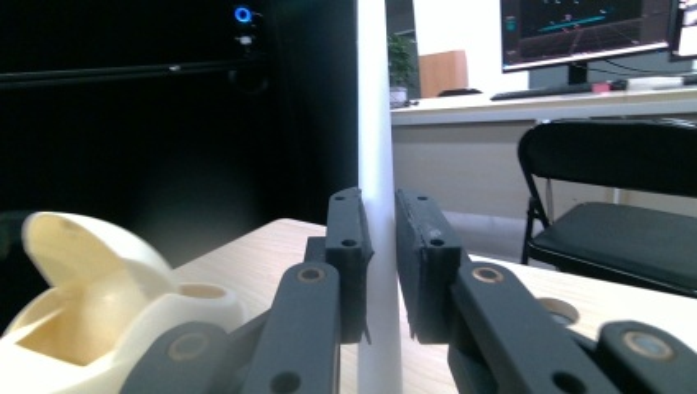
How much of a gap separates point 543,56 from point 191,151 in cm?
134.0

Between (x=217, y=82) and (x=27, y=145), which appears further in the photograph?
(x=217, y=82)

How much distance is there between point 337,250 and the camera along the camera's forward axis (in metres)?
0.076

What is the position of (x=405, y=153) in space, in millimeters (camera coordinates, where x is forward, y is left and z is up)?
(1678, -268, 202)

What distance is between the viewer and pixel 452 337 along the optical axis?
0.252ft

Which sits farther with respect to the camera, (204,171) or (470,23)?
(470,23)

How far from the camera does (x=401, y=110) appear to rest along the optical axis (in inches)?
63.55

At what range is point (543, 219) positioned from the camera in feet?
3.468

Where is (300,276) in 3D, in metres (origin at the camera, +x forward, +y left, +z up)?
(0.070, 0.009, -0.016)

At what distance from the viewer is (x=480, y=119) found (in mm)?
1424

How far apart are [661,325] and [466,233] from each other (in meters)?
1.315

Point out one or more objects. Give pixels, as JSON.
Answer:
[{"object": "stick", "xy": [373, 99]}]

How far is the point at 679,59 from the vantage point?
1229 millimetres

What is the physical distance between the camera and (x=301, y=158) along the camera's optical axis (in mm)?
1222

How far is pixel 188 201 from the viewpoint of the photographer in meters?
1.011

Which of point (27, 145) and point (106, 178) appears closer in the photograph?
point (27, 145)

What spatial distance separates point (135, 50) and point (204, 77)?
0.594ft

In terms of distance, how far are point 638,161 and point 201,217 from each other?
1.085m
